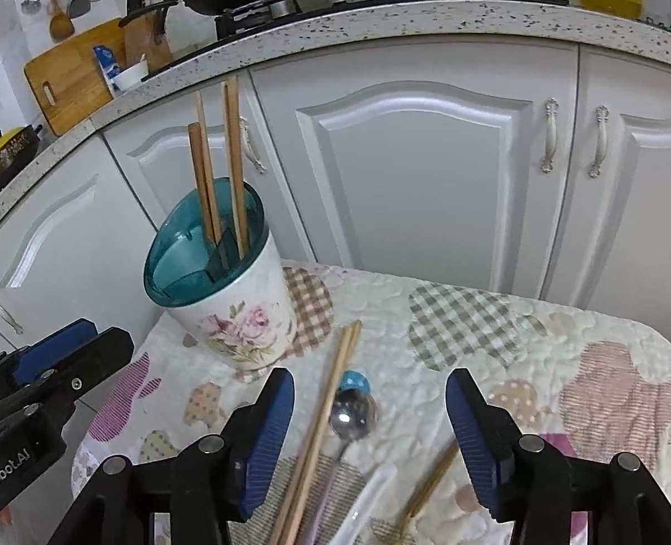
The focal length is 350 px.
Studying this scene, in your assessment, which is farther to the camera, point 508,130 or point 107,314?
point 107,314

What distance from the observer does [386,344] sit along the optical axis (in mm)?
299

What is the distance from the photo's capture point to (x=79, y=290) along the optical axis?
2.022 ft

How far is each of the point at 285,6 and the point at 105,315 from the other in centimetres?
74.1

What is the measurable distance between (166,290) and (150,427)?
0.150 metres

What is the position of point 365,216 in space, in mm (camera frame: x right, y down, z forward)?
(50, -93, 573)

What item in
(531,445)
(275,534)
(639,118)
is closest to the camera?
(531,445)

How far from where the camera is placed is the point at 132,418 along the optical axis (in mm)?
304

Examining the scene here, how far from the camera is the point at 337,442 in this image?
24.6 cm

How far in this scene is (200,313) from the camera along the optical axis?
24.1 centimetres

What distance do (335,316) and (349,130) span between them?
0.908 feet

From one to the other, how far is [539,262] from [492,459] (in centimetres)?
54.0

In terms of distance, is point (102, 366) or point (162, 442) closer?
point (102, 366)

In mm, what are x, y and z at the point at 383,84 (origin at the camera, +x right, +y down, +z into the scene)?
(57, -244, 396)

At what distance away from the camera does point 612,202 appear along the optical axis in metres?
0.374

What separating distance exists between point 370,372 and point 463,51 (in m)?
0.367

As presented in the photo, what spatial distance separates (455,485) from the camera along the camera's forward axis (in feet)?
0.648

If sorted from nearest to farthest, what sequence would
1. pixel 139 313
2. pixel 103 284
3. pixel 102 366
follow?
pixel 102 366 < pixel 103 284 < pixel 139 313

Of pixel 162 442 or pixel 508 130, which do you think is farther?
pixel 508 130

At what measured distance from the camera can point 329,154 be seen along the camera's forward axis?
50.5 centimetres

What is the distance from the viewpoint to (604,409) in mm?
195

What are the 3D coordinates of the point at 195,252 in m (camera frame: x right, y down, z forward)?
(-0.137, -0.021, 0.317)

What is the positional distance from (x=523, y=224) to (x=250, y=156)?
448 mm
